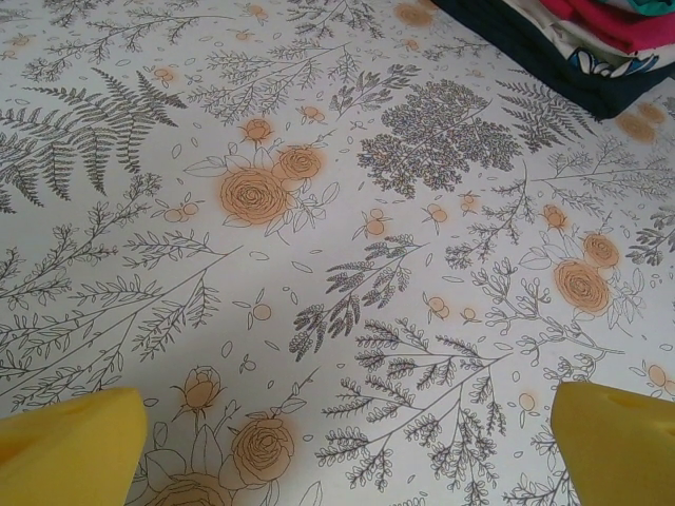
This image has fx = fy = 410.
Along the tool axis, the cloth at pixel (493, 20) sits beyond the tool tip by 39.8 cm.
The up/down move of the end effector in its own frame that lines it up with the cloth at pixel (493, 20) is 10.4 cm up.
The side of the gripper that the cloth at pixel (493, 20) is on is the right.
